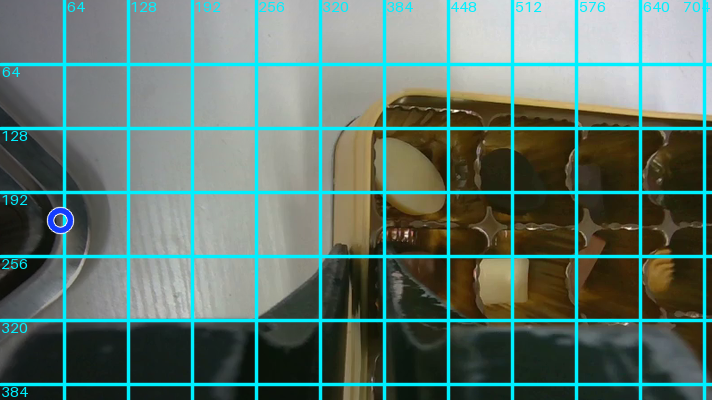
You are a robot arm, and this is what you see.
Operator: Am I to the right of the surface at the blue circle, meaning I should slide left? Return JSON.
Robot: {"value": true}
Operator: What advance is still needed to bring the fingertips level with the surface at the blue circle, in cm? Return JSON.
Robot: {"value_cm": 0.7}
